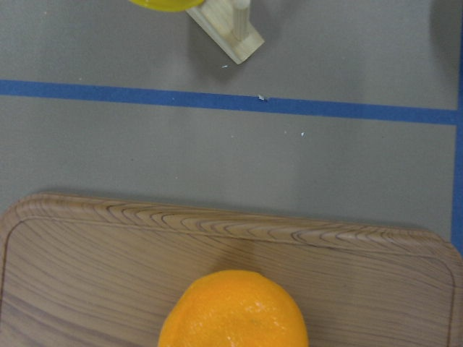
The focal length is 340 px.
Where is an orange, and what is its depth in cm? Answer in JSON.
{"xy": [233, 309], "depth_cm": 16.7}
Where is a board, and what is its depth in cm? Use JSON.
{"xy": [87, 261], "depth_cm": 20.5}
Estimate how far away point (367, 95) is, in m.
0.221
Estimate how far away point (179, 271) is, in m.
0.206
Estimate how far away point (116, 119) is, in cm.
21.9
